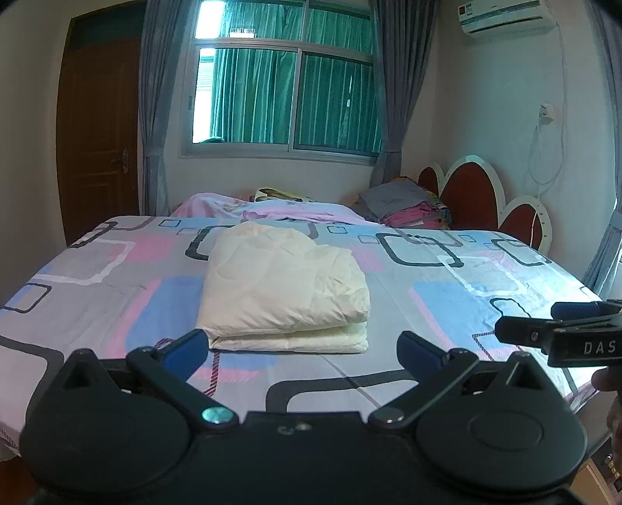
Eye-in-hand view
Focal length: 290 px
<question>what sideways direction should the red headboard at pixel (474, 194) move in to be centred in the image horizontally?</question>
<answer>Left</answer>
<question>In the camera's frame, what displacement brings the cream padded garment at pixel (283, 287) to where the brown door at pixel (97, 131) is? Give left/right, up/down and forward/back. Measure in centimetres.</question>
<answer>Left 165.7 cm, then up 110.5 cm, then forward 130.3 cm</answer>
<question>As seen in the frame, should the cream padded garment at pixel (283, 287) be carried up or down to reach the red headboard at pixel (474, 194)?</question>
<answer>Up</answer>
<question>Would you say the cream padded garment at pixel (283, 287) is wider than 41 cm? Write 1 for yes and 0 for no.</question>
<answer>0</answer>
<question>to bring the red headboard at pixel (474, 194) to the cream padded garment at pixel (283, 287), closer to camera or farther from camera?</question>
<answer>Closer</answer>
